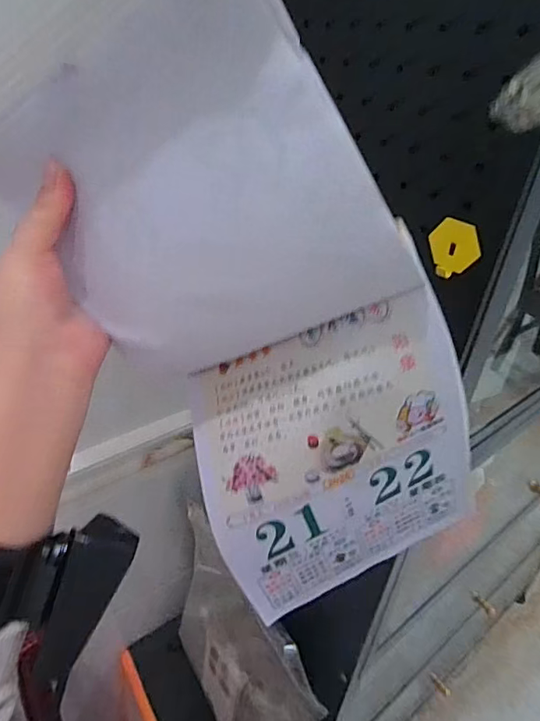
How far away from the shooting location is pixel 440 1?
0.913ft

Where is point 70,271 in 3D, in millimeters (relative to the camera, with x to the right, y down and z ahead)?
(-111, -50, 246)

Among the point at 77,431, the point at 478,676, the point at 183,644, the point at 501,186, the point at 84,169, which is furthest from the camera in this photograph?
the point at 478,676

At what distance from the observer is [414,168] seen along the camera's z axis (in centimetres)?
33.3

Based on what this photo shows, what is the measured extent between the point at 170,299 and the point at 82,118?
0.329 feet

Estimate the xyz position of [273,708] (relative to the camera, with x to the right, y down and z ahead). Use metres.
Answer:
(0.000, 0.486, 0.763)

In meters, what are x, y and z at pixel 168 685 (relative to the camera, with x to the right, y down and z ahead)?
(-0.191, 0.576, 0.945)

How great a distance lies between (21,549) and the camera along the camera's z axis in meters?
0.232

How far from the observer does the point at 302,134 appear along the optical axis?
0.206m

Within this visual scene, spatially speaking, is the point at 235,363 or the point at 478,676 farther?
the point at 478,676

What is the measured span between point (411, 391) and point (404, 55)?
9.16 inches

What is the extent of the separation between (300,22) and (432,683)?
60.76 inches

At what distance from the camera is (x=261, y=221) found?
22.6 centimetres

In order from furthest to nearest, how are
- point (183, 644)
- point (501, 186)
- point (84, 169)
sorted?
point (183, 644)
point (501, 186)
point (84, 169)

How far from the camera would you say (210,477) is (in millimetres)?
307

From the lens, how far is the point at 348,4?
0.324 meters

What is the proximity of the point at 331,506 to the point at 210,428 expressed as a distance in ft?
0.291

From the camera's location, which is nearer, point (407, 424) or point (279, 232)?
point (279, 232)

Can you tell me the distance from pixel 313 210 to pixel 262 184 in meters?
0.028

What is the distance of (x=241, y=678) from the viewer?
0.782 metres

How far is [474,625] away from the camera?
1.557 meters

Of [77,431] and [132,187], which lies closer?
[132,187]

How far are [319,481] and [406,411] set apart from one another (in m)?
0.066
